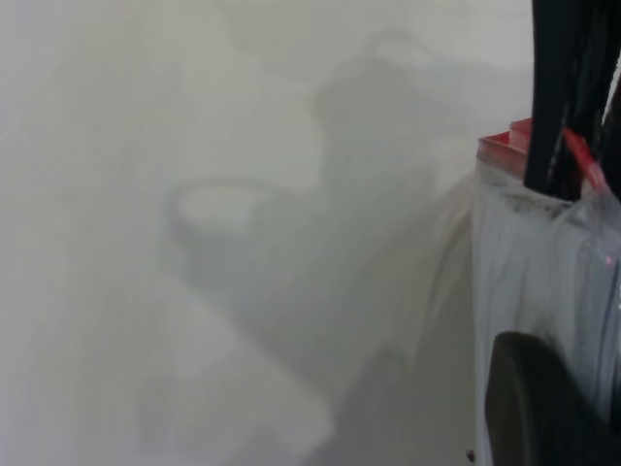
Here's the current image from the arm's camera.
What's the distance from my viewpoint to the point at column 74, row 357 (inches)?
9.7 inches.
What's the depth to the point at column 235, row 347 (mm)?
261 millimetres.
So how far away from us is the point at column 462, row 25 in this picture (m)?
0.432 metres.
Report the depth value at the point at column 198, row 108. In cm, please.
34.5 centimetres.
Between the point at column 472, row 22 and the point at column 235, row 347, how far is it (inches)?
12.1 inches.
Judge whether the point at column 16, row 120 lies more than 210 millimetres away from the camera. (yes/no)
Yes.
